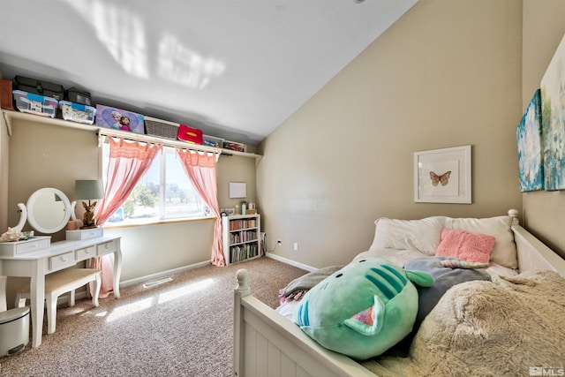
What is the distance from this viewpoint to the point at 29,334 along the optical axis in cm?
171

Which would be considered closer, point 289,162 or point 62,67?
point 62,67

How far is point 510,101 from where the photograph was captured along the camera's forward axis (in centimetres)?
176

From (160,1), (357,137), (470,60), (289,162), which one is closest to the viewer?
(160,1)

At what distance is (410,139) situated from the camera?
2.29m

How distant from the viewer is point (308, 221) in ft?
10.7

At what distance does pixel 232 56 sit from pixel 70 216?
253cm

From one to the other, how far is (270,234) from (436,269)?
3230mm

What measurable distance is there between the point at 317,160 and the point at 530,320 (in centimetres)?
279

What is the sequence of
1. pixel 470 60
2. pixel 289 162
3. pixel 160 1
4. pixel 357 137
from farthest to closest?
pixel 289 162, pixel 357 137, pixel 470 60, pixel 160 1

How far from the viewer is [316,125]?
315 cm

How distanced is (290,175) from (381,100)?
173 centimetres

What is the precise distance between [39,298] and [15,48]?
211 centimetres

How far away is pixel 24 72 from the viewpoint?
1.94m

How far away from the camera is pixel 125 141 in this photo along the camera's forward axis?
2609 mm

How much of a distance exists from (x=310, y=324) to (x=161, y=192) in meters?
3.08

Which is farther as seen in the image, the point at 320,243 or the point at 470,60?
the point at 320,243

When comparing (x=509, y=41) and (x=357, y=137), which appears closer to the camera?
(x=509, y=41)

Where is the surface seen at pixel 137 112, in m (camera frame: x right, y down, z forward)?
(-2.03, -1.06, 2.80)

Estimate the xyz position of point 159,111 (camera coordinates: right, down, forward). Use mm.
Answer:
(-1755, -1095, 2863)

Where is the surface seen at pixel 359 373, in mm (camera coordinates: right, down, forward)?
(195, 466, 508)

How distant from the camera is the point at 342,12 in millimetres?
2070

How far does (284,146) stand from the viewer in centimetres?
363
